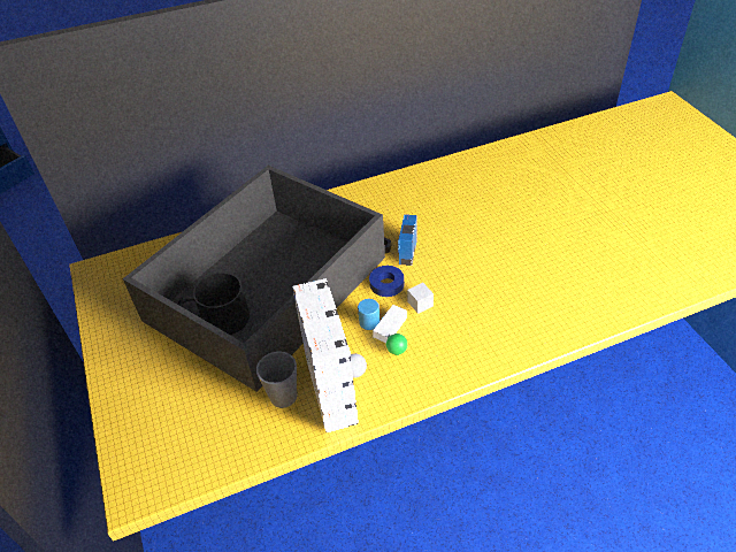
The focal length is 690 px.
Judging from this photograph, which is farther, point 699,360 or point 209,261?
point 699,360

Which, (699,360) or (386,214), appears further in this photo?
(699,360)

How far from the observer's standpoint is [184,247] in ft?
4.433

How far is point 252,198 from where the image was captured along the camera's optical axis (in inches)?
57.63

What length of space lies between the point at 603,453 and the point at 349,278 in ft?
2.970

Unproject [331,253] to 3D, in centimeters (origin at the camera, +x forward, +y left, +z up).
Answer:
(144.9, 7.6, 4.7)

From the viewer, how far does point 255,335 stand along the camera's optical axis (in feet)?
3.791

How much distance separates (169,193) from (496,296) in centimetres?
85.7

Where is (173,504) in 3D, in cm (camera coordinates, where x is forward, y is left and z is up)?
(108.4, 30.5, -35.7)

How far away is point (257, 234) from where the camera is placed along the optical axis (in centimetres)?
150.4

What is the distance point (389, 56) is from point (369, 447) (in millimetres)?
1004

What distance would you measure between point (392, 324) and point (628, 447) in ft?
2.900

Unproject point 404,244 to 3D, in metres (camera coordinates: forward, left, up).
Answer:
(1.374, -0.073, 0.064)

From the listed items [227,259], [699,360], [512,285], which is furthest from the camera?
[699,360]

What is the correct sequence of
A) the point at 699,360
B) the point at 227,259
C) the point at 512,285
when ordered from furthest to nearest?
the point at 699,360 → the point at 227,259 → the point at 512,285

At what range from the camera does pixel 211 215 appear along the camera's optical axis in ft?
4.518

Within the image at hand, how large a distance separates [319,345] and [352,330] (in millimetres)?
283

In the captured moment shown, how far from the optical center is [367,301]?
1.291m

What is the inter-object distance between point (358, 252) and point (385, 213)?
0.769 ft

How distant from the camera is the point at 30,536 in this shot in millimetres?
971

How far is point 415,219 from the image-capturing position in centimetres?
140.8

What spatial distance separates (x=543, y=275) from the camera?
1378 millimetres
